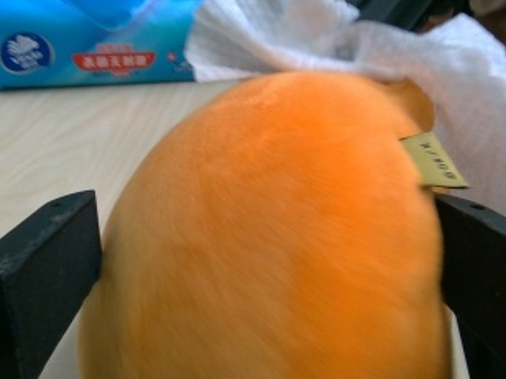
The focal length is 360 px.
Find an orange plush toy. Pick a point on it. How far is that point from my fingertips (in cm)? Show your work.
Where the fingertips would meet: at (256, 206), depth ~ 11.4 cm
Orange plush toy: at (268, 281), depth ~ 6.9 cm
Forward = object depth - fingertip depth = 6.9 - 11.4 = -4.5 cm
Right of the fingertips ~ -0.1 cm
Down from the fingertips ~ 1.2 cm
Straight-line distance = sqrt(forward**2 + right**2 + down**2) = sqrt((-4.5)**2 + (-0.1)**2 + 1.2**2) = 4.7 cm
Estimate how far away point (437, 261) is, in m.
0.076
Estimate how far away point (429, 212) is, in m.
0.077
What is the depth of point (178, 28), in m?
0.274
